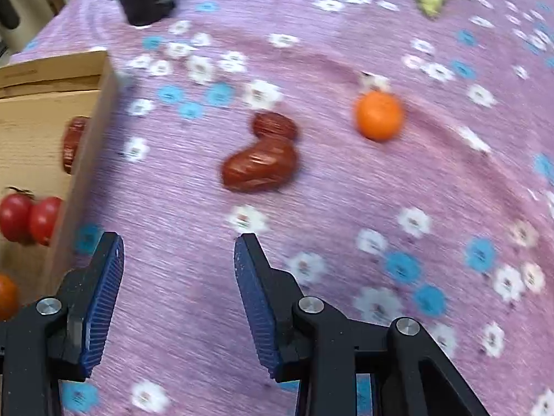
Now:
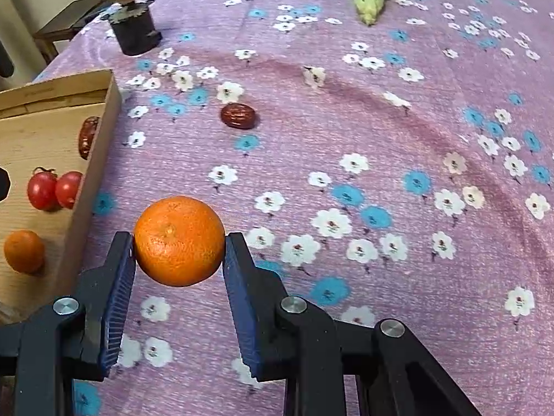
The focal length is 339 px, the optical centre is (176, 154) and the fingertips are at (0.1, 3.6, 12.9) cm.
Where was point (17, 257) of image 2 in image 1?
out of view
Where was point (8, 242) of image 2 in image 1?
out of view
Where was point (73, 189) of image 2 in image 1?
[50, 224]
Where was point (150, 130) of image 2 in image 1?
[155, 137]
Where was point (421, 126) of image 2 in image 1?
[496, 179]
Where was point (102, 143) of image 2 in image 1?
[91, 153]
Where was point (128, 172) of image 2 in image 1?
[123, 197]
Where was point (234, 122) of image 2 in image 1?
[267, 142]
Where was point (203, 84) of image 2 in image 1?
[226, 79]
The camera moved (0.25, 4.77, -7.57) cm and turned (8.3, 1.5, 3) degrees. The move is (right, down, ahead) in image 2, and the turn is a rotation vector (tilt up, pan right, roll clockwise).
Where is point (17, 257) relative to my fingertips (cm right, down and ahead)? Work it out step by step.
In image 1: out of view, so can't triangulate
Depth ≈ 22.5 cm
Right of the camera ≈ -11.8 cm
Down from the camera ≈ 7.6 cm
From the fingertips = (right, down, depth) - fingertips = (-11.8, 7.6, 22.5) - (0.1, 3.6, 12.9) = (-11.9, 4.0, 9.6) cm
If I closed now, would that point be between the fingertips? no
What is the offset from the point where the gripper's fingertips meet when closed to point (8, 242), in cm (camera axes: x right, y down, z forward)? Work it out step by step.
In image 1: out of view, so can't triangulate
Depth ≈ 23.2 cm
Right of the camera ≈ -12.9 cm
Down from the camera ≈ 6.8 cm
From the fingertips = (right, down, depth) - fingertips = (-12.9, 6.8, 23.2) - (0.1, 3.6, 12.9) = (-13.0, 3.2, 10.3) cm
If I closed now, would that point be between the fingertips? no
